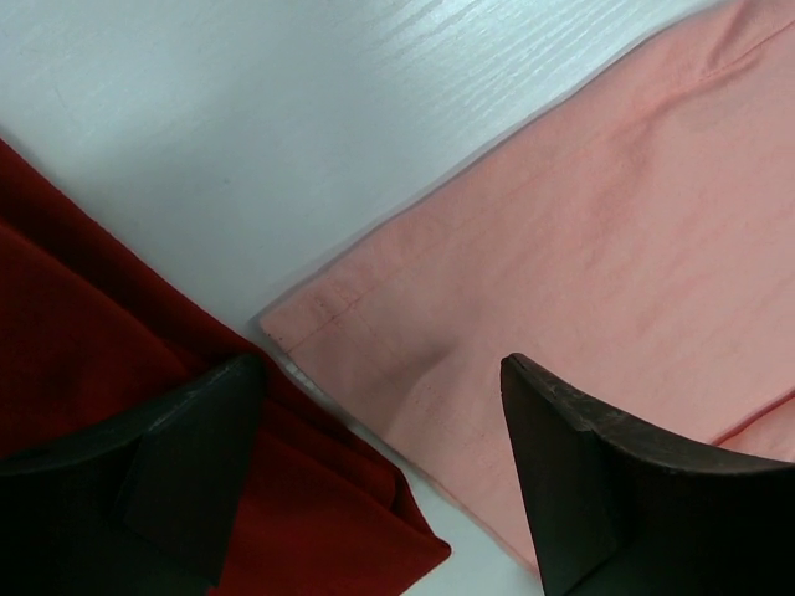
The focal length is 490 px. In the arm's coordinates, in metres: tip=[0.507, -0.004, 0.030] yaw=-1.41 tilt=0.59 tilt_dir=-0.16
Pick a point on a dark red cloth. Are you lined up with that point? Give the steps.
Dark red cloth: at (97, 335)
Going straight down, the gripper lands at: (376, 345)
Error right in the picture ≈ -0.074 m
Error up in the picture ≈ 0.018 m
Picture right, in the arm's axes = (cos(yaw), sin(yaw)) = (cos(-1.41), sin(-1.41)) = (0.160, -0.987)
Picture up, in the arm's axes = (-sin(yaw), cos(yaw)) = (0.987, 0.160)
Move = error right × picture right + error up × picture up = -0.074 × (0.160, -0.987) + 0.018 × (0.987, 0.160) = (0.006, 0.076) m
Target = tip + move = (0.507, -0.004) + (0.006, 0.076) = (0.513, 0.072) m
Length of the move = √(0.006² + 0.076²) = 0.076 m
Lined up (within 0.02 m)? 0.076 ≥ 0.02, so no
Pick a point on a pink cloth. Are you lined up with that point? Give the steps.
Pink cloth: at (616, 247)
Going straight down, the gripper lands at: (376, 345)
Error right in the picture ≈ 0.085 m
Error up in the picture ≈ 0.028 m
Picture right, in the arm's axes = (cos(yaw), sin(yaw)) = (cos(-1.41), sin(-1.41)) = (0.160, -0.987)
Picture up, in the arm's axes = (-sin(yaw), cos(yaw)) = (0.987, 0.160)
Move = error right × picture right + error up × picture up = 0.085 × (0.160, -0.987) + 0.028 × (0.987, 0.160) = (0.041, -0.079) m
Target = tip + move = (0.507, -0.004) + (0.041, -0.079) = (0.548, -0.083) m
Length of the move = √(0.041² + (-0.079)²) = 0.089 m
Lined up (within 0.02 m)? 0.089 ≥ 0.02, so no
